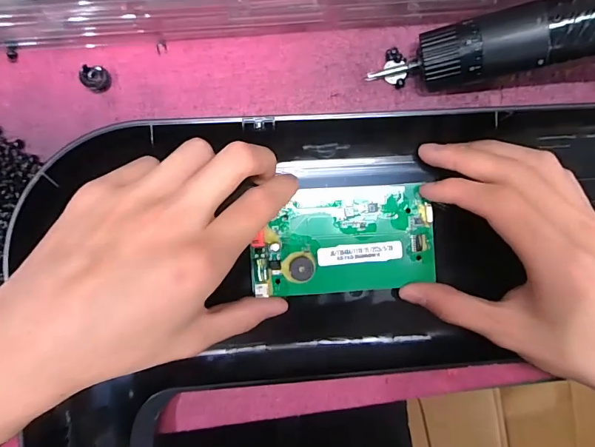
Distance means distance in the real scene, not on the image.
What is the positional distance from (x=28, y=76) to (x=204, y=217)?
0.483 ft

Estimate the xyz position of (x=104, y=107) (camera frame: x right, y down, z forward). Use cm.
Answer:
(-11.1, -6.7, 24.5)

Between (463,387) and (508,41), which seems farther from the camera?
(463,387)

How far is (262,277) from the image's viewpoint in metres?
0.238

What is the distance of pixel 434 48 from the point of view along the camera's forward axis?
232 mm

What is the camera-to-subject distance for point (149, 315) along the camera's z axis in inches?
7.16

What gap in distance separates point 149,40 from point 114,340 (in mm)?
168

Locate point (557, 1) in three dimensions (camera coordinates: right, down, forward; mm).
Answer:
(131, -112, 214)

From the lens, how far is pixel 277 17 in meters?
0.242

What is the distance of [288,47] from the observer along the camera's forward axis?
0.823 ft

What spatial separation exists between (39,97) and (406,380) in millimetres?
273

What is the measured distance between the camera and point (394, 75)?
25.7cm

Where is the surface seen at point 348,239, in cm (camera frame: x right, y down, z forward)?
(3.0, 0.9, 24.7)

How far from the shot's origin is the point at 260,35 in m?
0.250

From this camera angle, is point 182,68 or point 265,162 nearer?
point 265,162

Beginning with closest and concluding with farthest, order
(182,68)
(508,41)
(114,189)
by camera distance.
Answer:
(114,189) → (508,41) → (182,68)

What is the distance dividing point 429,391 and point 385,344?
0.044 m

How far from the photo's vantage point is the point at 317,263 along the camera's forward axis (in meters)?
0.245

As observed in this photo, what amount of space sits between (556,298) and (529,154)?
0.075 meters

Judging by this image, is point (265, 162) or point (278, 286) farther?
point (278, 286)

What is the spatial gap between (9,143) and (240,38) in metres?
0.144

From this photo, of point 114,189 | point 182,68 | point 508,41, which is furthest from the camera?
point 182,68

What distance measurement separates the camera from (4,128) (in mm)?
239
